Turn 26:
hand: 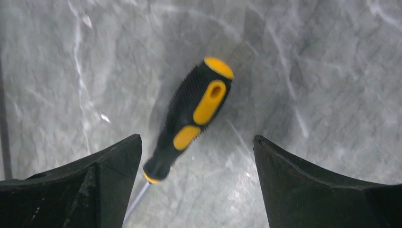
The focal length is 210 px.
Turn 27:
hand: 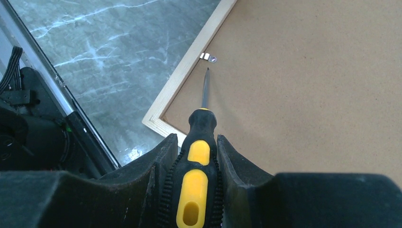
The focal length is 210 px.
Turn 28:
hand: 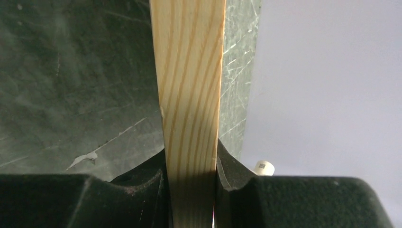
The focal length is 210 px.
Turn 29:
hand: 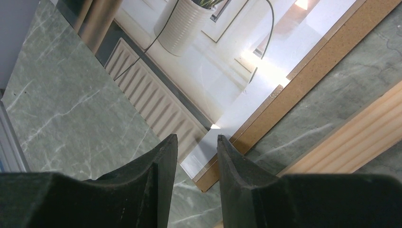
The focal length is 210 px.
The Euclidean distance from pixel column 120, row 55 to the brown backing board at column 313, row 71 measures 17.7 cm.
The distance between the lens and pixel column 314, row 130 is 12.9 cm.
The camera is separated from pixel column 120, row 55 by 20.9 cm.
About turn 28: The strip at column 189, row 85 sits 7.4 cm from the camera.
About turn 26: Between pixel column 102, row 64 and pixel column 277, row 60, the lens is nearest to pixel column 277, row 60.
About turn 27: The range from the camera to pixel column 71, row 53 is 26.7 cm.
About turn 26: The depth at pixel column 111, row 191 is 10.1 cm.
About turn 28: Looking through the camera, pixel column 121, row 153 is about 27.6 cm away.
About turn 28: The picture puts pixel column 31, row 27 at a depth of 15.6 cm.
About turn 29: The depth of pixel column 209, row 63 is 15.9 cm.
